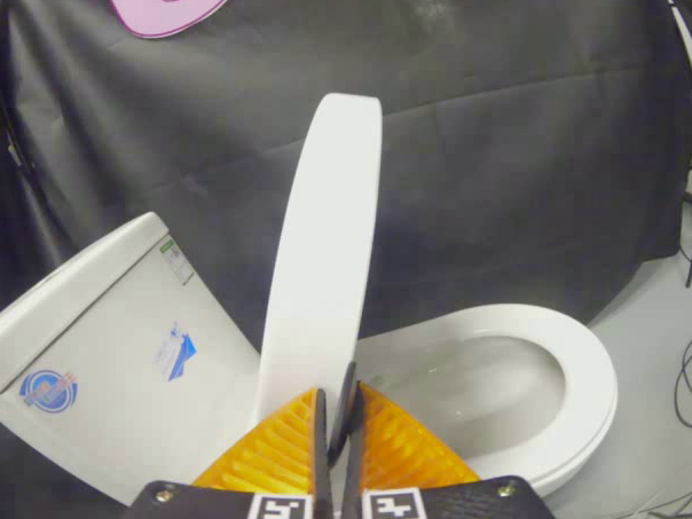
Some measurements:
depth of the surface at (284,504)
[centimeters] A rough figure will do.
Answer: 7 cm
Is the surface at (472,406) further back in the scene than the surface at (244,219)?
Answer: no
At what distance from the camera does the surface at (396,61) appear (centimeters)? A rough figure will do.
Answer: 56 cm
Give me the range from the camera to the surface at (541,369). [centimeters] A rough figure will do.
Answer: 40 cm
farther from camera: the surface at (186,73) than the surface at (193,286)?
Answer: yes
